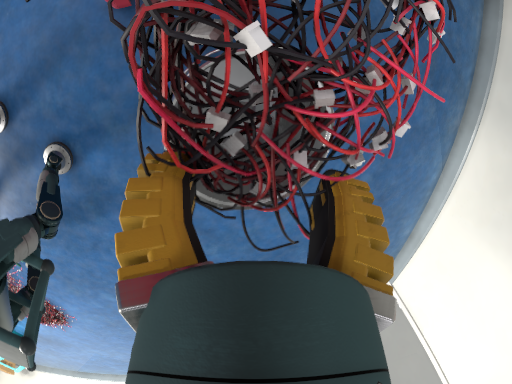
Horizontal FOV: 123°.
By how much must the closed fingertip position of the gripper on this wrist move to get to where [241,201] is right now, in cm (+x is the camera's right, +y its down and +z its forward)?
(-0.8, 0.3, 0.3)

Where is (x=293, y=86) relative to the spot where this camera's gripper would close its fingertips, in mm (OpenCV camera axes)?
(14, -43, -32)

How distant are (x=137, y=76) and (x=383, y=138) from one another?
102mm

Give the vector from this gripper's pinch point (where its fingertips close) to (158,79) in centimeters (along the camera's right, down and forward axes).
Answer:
(-3.0, -3.6, -5.5)

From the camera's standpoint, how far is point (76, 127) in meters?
0.479

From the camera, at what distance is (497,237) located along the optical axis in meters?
0.673

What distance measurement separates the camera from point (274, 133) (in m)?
0.105

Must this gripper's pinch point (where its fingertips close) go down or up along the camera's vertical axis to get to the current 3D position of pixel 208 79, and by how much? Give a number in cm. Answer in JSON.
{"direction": "up", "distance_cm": 4.1}

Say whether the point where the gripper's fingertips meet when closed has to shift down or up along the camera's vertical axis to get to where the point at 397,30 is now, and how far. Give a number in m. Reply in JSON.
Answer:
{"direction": "up", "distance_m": 0.069}

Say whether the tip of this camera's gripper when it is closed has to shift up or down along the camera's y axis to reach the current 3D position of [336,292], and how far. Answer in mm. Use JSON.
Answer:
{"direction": "down", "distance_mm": 19}

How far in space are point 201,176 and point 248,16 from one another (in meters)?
0.072

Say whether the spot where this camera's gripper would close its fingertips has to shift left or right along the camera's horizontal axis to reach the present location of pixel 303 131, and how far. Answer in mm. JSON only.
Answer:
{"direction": "right", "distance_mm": 21}

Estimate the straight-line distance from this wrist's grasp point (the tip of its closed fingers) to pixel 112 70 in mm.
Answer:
538

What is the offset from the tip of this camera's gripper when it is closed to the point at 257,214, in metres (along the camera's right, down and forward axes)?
(0.005, 0.076, 0.700)

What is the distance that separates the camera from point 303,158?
108 millimetres

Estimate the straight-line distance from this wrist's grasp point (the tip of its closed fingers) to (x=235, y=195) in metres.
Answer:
0.014

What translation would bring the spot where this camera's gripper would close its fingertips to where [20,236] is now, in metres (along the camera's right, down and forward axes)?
(-0.400, 0.074, 0.138)

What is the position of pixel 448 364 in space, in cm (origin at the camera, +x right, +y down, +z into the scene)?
(120.6, 108.1, 85.1)

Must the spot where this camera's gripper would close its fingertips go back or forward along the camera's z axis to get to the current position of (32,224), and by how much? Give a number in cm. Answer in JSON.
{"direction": "forward", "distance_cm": 18.0}
